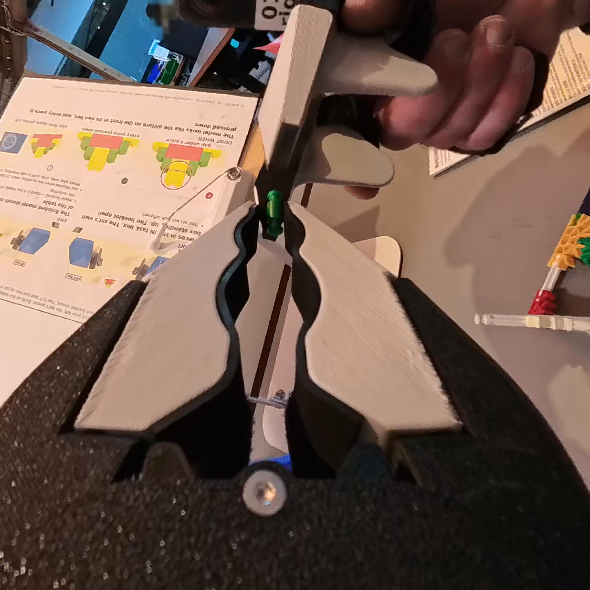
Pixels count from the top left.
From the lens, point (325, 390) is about 7.2 cm away.
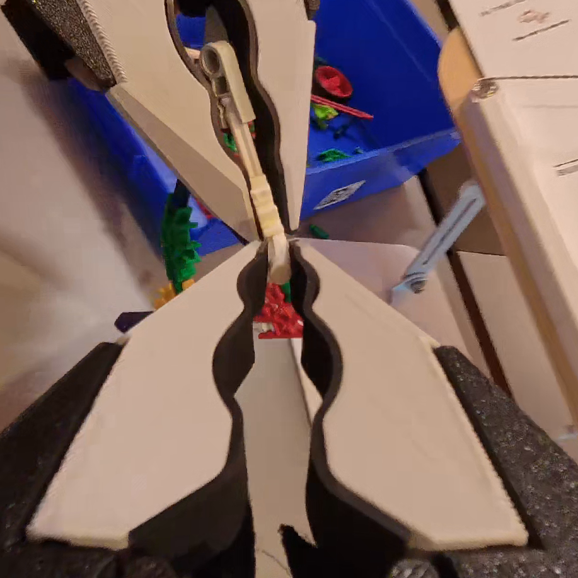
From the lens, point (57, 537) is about 6.2 cm away.
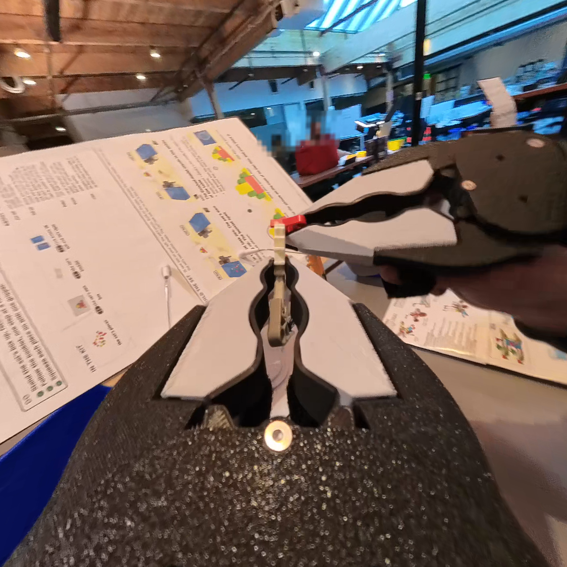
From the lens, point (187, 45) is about 474.8 cm away.
